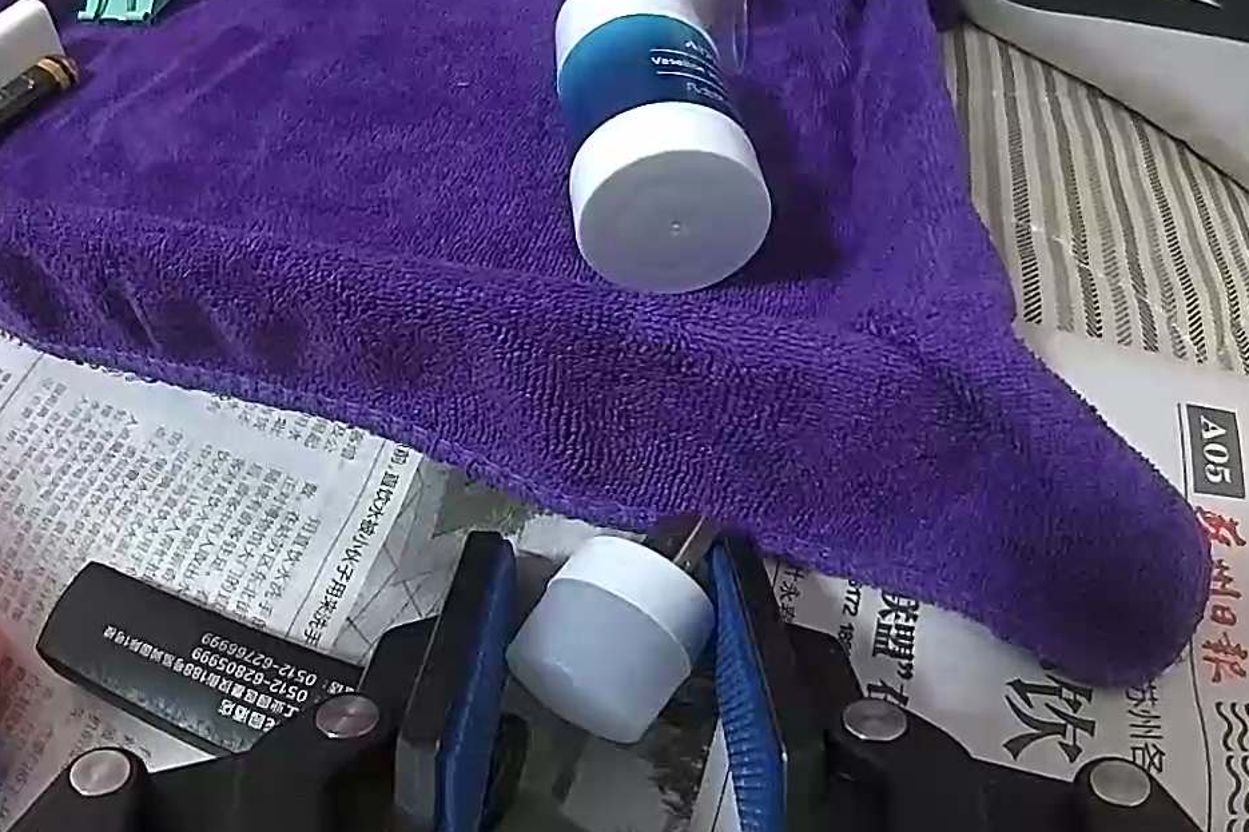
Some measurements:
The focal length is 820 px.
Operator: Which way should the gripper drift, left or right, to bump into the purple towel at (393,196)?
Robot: Left
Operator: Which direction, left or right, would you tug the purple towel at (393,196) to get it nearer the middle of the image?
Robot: Right
